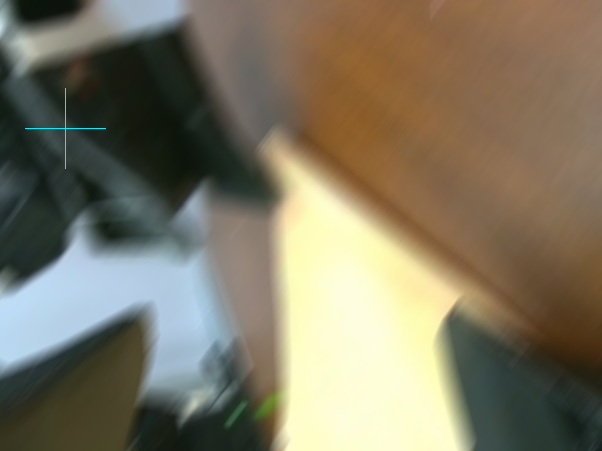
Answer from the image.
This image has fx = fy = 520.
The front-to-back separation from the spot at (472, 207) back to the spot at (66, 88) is 122 millimetres.
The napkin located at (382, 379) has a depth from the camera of 206 millimetres.
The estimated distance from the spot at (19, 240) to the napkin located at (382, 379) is 278 millimetres.
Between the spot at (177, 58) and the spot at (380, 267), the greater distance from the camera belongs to the spot at (177, 58).
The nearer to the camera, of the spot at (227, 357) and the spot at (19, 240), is the spot at (19, 240).
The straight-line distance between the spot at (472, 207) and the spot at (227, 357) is 549 millimetres.
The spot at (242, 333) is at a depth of 567 millimetres.
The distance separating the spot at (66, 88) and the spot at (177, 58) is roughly 61 millimetres.
